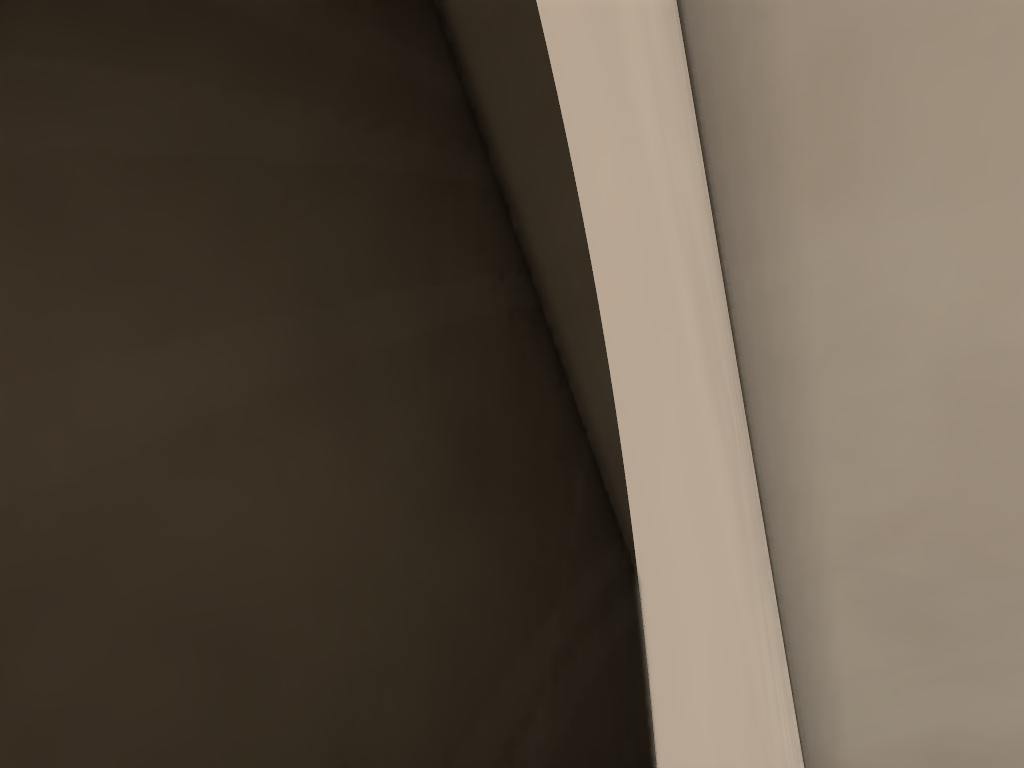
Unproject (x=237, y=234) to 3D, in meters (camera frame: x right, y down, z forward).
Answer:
(-0.062, -0.034, 0.175)

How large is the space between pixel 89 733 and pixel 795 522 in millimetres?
451

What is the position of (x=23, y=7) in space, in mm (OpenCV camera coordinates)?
(-80, -62, 128)

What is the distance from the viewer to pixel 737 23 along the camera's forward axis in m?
0.304

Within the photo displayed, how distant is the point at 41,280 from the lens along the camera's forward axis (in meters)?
0.123

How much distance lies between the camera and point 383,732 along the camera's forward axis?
0.203 m

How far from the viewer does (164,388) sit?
0.146 meters

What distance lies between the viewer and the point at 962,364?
0.399 meters

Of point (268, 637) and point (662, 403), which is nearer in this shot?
point (662, 403)

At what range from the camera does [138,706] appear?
0.129 metres

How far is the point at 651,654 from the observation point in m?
0.019

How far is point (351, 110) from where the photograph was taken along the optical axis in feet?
0.792

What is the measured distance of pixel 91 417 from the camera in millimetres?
128

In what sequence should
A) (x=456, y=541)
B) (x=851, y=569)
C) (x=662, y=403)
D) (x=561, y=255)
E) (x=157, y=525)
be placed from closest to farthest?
(x=662, y=403) → (x=157, y=525) → (x=456, y=541) → (x=561, y=255) → (x=851, y=569)

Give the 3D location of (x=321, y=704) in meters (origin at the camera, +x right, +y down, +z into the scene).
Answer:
(-0.044, 0.073, 0.178)

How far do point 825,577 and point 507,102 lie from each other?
37.9 cm

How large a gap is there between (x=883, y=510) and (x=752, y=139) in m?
0.265

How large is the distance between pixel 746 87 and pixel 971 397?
217 mm

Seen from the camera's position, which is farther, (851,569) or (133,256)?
(851,569)

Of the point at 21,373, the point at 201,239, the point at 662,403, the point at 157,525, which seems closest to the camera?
the point at 662,403

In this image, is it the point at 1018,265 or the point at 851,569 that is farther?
the point at 851,569

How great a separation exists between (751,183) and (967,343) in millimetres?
147

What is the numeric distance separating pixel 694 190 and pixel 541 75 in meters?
0.255
